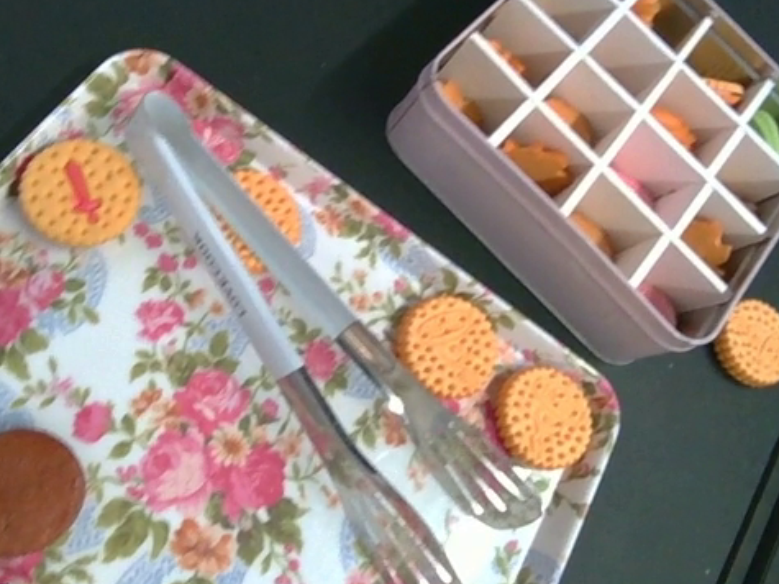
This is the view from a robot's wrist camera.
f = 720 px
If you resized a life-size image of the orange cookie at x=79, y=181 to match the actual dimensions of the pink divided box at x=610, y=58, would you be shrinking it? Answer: no
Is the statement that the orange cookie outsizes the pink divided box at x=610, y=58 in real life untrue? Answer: yes
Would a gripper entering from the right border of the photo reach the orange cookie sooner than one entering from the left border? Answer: no
